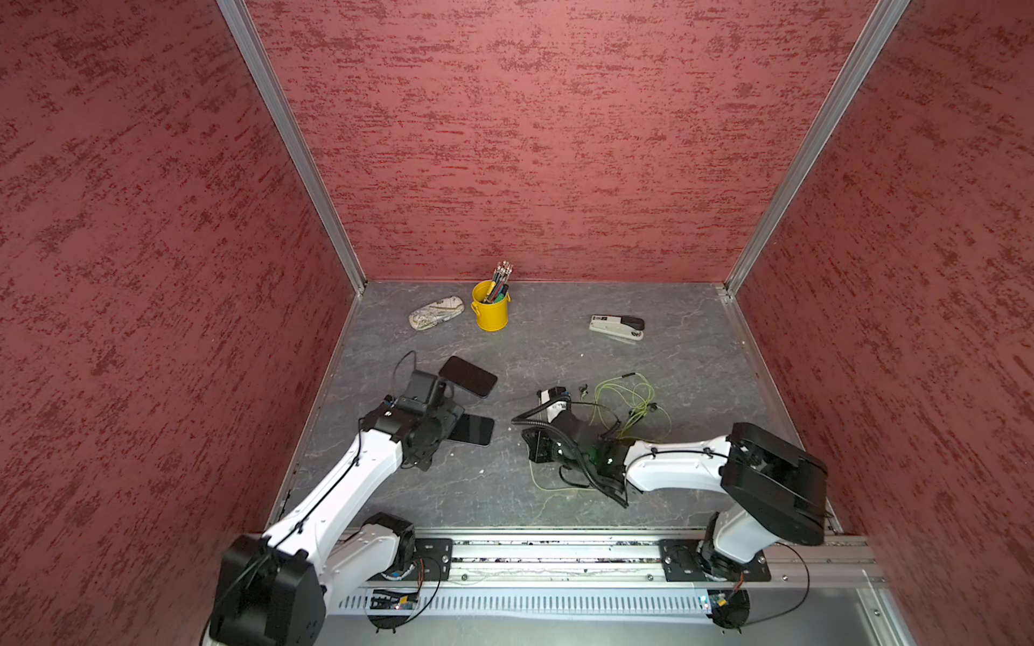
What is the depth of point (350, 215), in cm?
108.2
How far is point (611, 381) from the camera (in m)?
1.019
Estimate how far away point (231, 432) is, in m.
0.740
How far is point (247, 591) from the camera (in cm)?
42.6
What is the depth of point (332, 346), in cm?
112.7
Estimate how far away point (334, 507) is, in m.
0.459
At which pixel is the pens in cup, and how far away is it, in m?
(497, 290), 1.049 m
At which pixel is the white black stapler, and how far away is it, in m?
(622, 327), 1.088 m
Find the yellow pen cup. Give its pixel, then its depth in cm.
(491, 317), 108.6 cm
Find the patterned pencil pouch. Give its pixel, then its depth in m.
(441, 309), 1.126 m
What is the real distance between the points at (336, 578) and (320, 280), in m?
0.774
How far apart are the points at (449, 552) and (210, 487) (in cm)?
44.3
